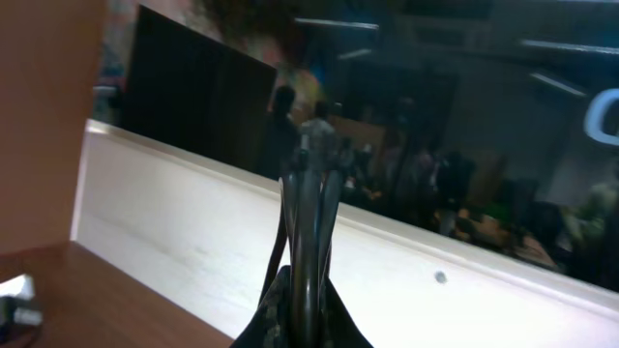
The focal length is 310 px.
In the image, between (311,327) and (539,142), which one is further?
(539,142)

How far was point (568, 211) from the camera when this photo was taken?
56.9cm

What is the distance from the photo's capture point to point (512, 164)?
1.988 ft

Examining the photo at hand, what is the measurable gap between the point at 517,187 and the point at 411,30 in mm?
390

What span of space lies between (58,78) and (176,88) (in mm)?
289

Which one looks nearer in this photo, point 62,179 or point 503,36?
point 503,36

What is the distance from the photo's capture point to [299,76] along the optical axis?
78.1 cm

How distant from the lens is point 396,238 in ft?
1.931

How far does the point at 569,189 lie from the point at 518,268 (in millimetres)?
185

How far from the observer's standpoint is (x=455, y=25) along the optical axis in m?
0.646

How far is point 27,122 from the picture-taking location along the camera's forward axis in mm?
789

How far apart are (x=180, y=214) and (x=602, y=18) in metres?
0.966

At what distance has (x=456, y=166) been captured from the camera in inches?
25.45

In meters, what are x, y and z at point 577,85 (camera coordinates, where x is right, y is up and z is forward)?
(0.495, 0.159, 0.568)

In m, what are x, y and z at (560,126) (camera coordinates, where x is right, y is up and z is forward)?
(0.471, 0.086, 0.578)

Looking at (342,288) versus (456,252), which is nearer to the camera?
(456,252)

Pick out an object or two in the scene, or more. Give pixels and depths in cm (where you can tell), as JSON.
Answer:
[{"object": "white ledge", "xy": [193, 232], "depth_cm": 78.8}, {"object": "cords", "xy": [309, 209]}]

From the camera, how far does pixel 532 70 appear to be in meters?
0.596
